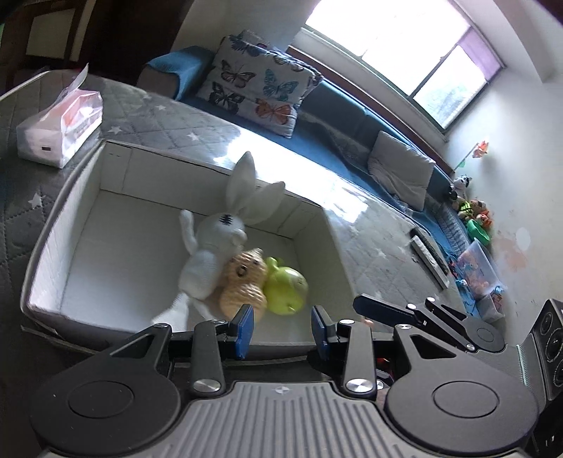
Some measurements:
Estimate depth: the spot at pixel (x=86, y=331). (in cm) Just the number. 11
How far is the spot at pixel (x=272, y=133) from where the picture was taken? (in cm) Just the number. 137
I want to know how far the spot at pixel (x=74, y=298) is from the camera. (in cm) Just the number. 17
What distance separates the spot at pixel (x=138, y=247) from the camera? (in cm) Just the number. 23
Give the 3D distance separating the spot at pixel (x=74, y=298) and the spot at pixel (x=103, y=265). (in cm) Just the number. 4
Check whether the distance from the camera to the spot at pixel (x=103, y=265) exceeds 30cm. no
